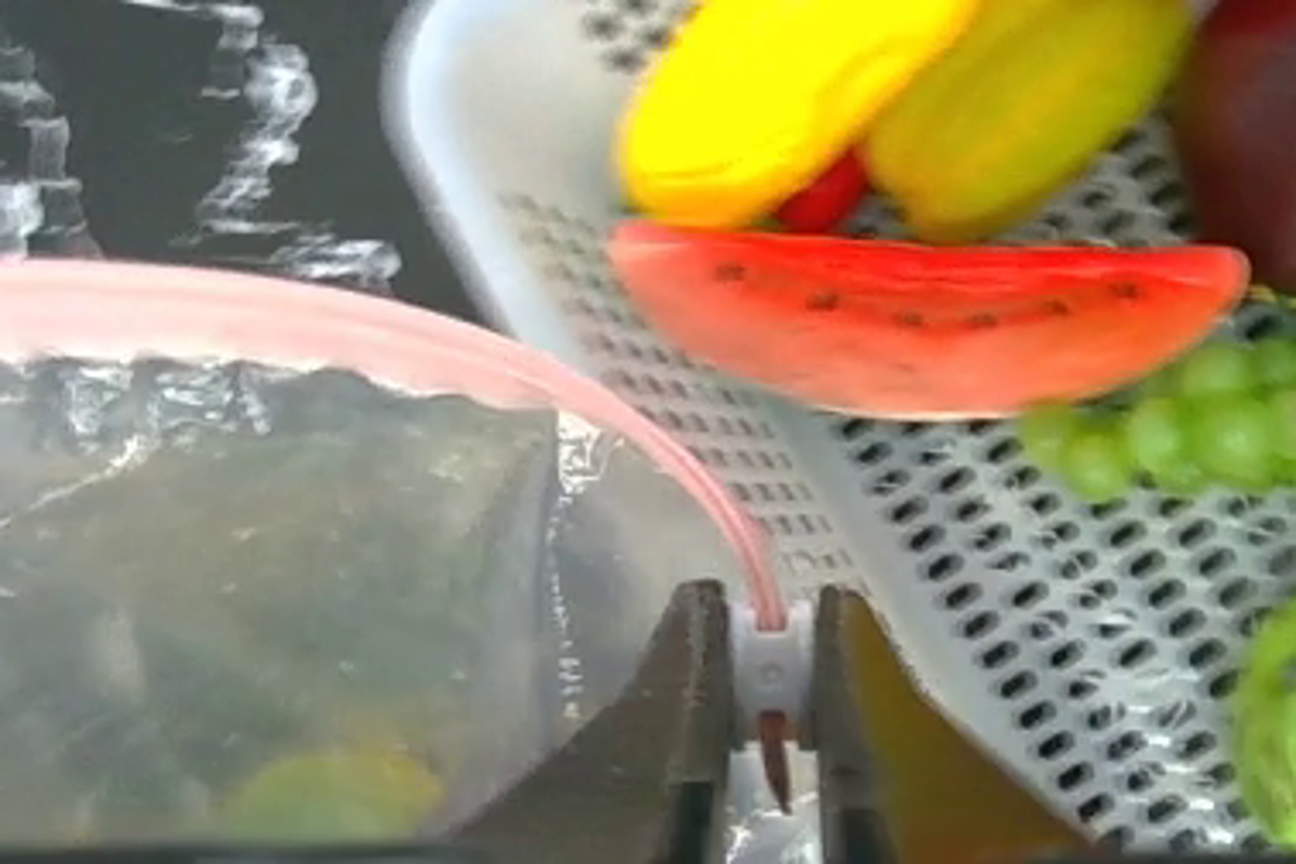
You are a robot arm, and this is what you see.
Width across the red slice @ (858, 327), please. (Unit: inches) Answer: 1.7 in.
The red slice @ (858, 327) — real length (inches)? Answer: 5.4 in.
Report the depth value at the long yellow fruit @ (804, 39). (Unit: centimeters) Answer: 32.6 cm.
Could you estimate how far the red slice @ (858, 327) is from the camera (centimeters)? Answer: 33.1 cm.
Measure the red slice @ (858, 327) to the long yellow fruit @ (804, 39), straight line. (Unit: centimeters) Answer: 7.1 cm.
